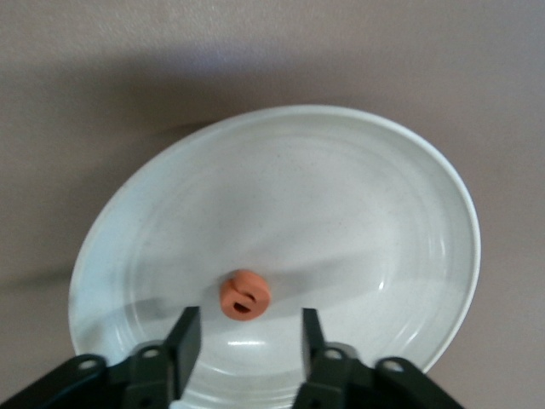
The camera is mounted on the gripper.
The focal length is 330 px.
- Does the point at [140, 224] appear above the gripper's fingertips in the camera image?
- yes
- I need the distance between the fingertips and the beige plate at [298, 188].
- around 7.2 cm
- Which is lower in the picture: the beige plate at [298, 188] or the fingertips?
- the fingertips
